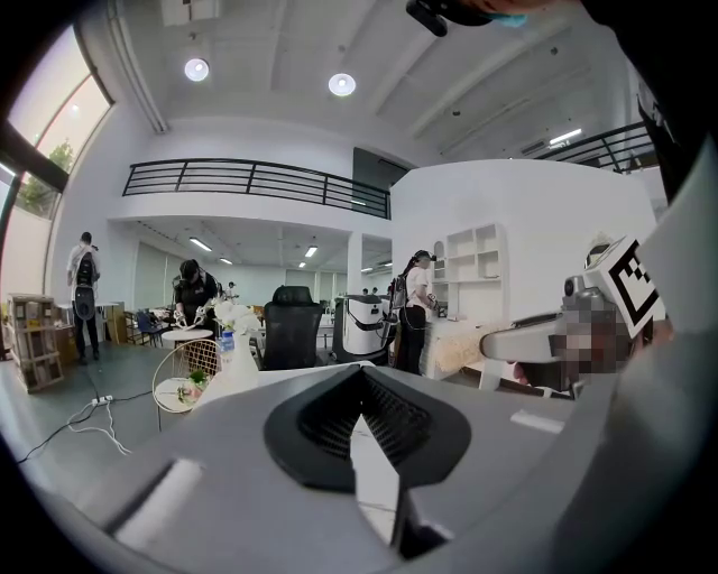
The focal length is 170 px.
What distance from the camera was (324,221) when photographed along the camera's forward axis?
3.085 meters

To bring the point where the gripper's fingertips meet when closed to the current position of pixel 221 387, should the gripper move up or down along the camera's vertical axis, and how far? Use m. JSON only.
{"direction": "down", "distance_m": 0.307}

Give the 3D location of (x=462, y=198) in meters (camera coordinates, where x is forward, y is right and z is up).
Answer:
(2.137, 1.562, 1.270)

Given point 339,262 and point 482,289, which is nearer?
point 482,289

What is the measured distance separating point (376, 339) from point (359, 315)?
1.514ft

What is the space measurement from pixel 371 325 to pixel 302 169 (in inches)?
131.20

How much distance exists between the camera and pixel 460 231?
193.8cm

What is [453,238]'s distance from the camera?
6.952 feet

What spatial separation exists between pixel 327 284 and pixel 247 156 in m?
4.931

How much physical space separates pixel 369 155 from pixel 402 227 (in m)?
2.975

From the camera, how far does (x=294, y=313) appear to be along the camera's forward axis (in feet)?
4.544

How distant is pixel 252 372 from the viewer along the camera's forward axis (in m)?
0.479

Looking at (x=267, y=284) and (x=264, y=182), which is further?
(x=267, y=284)

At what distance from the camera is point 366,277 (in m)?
6.977

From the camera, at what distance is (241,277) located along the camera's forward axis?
5408mm

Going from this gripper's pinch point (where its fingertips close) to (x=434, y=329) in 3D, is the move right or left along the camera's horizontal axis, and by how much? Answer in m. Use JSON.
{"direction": "right", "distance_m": 0.918}

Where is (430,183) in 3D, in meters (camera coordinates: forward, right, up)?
(2.693, 1.320, 1.843)

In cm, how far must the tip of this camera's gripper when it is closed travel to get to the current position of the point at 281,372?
69.9

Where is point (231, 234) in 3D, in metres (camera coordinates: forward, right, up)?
(3.574, -3.147, 1.228)

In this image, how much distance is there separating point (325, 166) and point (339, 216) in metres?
1.367

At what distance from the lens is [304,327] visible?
1357 mm

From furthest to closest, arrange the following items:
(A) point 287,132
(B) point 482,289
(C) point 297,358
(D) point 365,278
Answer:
(D) point 365,278, (A) point 287,132, (B) point 482,289, (C) point 297,358

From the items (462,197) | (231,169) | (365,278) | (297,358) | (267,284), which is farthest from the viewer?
(365,278)

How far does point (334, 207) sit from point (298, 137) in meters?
2.084

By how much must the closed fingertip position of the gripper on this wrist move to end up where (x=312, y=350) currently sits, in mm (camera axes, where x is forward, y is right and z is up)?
(1192, -378, -488)

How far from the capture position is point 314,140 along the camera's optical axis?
3233mm
